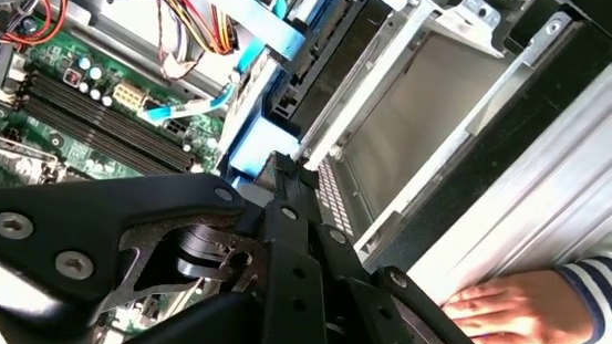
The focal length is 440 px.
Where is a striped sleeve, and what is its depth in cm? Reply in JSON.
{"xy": [588, 275], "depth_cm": 39.7}
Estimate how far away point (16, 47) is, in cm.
29.6
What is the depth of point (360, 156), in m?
0.320
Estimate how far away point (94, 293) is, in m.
0.069
